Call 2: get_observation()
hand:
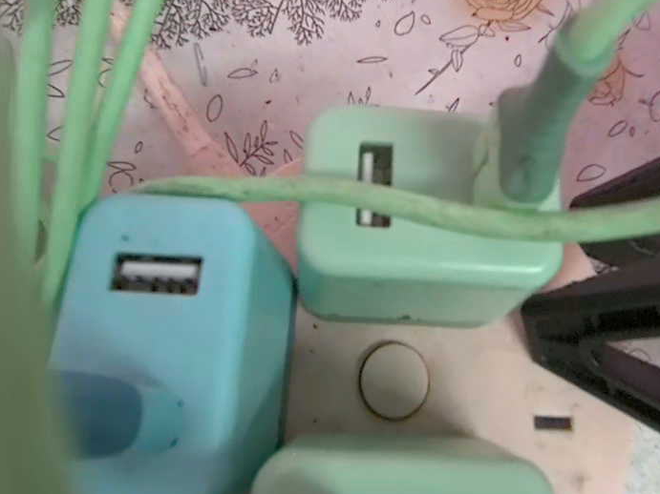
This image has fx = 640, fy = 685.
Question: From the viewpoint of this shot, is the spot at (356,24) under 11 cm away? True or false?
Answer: False.

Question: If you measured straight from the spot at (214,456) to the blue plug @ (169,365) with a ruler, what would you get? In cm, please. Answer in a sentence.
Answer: My estimate is 1.4 cm.

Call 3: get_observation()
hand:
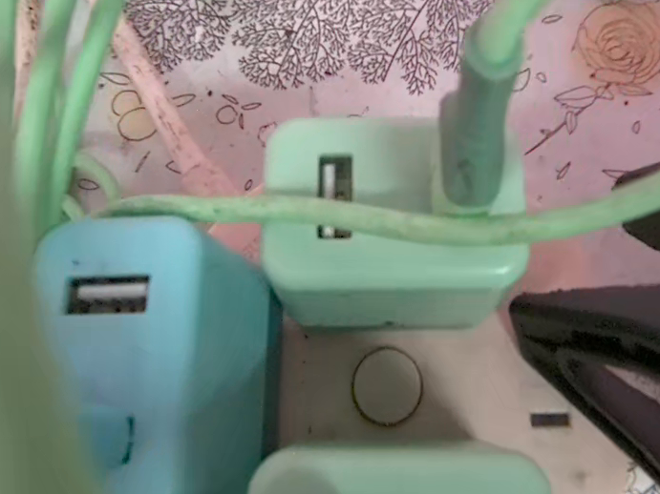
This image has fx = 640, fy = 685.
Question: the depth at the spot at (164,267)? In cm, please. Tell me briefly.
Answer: About 10.5 cm from the camera.

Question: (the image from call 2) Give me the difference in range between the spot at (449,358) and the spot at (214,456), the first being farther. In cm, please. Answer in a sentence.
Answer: That's about 4.4 cm.

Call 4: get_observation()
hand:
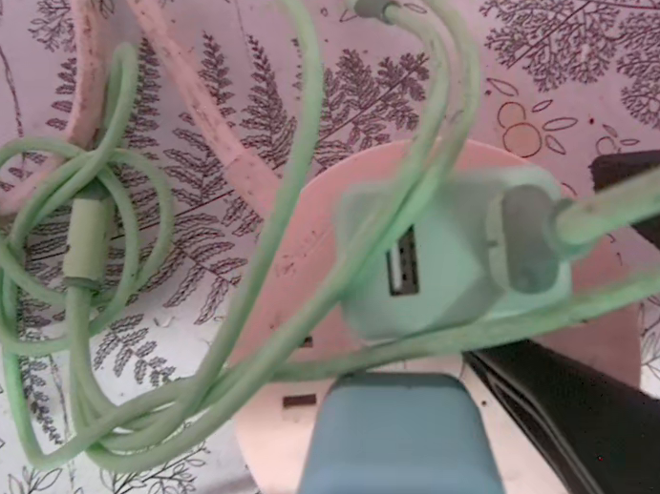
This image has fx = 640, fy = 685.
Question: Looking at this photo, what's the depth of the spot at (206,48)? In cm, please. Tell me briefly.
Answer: Maybe 18.4 cm.

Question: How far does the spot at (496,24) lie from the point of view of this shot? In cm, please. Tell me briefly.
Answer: 17.8 cm from the camera.

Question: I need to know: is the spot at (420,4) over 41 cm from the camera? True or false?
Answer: False.

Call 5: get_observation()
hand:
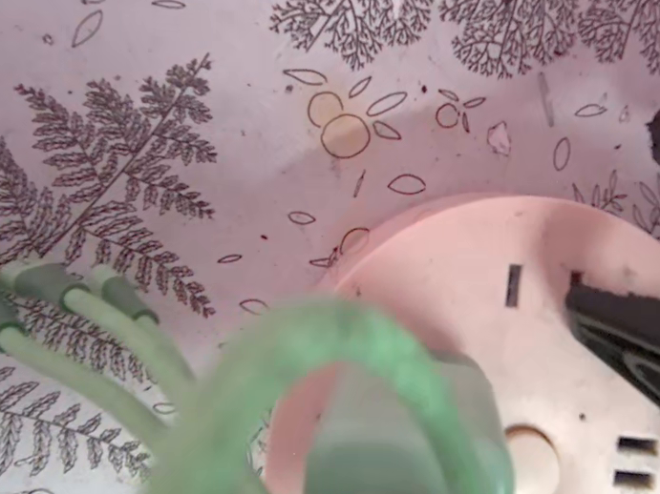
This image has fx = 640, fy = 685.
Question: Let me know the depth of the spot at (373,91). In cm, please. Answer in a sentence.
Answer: It's roughly 14.6 cm from the lens.

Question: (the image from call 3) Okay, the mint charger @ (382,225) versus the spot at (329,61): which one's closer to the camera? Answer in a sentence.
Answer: Pretty sure it's the mint charger @ (382,225).

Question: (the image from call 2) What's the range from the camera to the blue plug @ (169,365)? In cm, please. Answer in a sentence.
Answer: It's 10.3 cm away.

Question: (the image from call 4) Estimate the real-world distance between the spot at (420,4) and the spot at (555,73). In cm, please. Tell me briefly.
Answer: approx 4.4 cm

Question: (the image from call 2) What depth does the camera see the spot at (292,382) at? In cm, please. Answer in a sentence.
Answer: Its depth is about 14.4 cm.

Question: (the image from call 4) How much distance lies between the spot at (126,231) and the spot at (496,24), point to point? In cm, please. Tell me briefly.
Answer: Approximately 11.8 cm.

